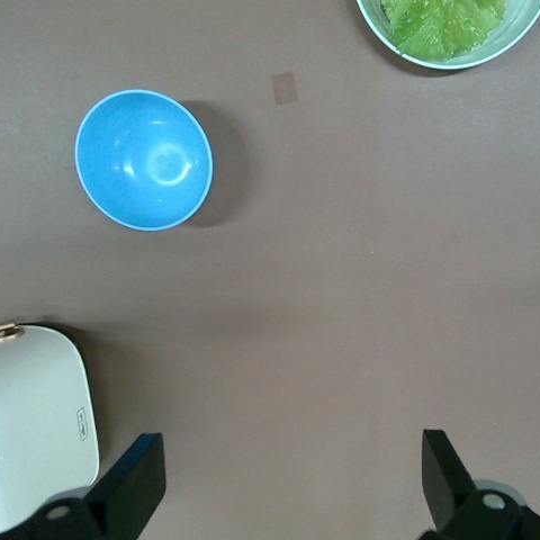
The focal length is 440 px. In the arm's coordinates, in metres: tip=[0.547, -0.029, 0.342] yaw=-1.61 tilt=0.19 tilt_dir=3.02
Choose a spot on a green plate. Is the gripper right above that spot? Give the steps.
Green plate: at (522, 27)
Spot straight below the gripper: (318, 246)
Gap right in the picture ≈ 0.202 m
Gap up in the picture ≈ 0.217 m
Picture right, in the arm's axes = (cos(yaw), sin(yaw)) = (cos(-1.61), sin(-1.61)) = (-0.039, -0.999)
Picture up, in the arm's axes = (-sin(yaw), cos(yaw)) = (0.999, -0.039)
Move = gap right · picture right + gap up · picture up = 0.202 · (-0.039, -0.999) + 0.217 · (0.999, -0.039) = (0.209, -0.210) m
Target = tip + move = (0.547, -0.029) + (0.209, -0.210) = (0.756, -0.239) m
Distance to move = √(0.209² + (-0.210)²) = 0.296 m
Lined up (within 0.02 m)? 0.296 ≥ 0.02, so no
